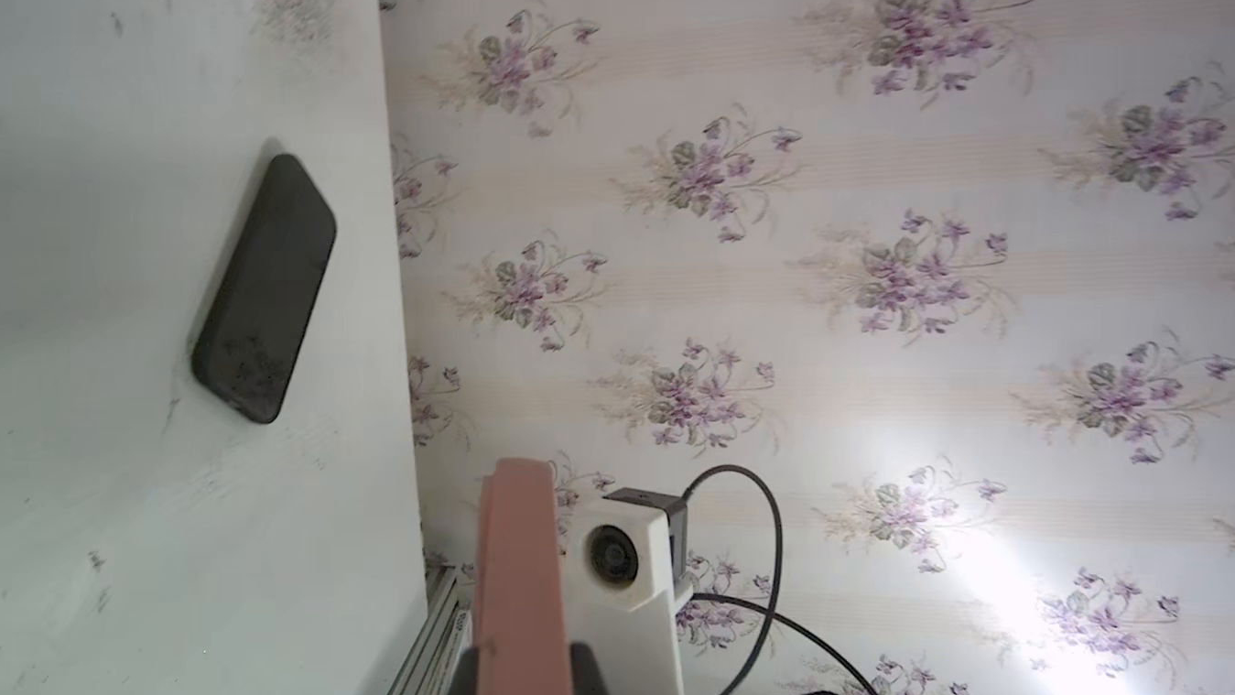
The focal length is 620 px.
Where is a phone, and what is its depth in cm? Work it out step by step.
Pixel: (255, 325)
Opposite edges: (229, 404), (306, 171)
Apparent span = sqrt((306 - 229)^2 + (404 - 171)^2) = 245 px
Actual span ≈ 15.3 cm
Distance = focal length * actual span / apparent span = 620 * 15.3 / 245 = 38.7 cm
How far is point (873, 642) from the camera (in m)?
0.681
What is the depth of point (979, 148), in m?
0.570
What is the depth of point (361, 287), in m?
0.516
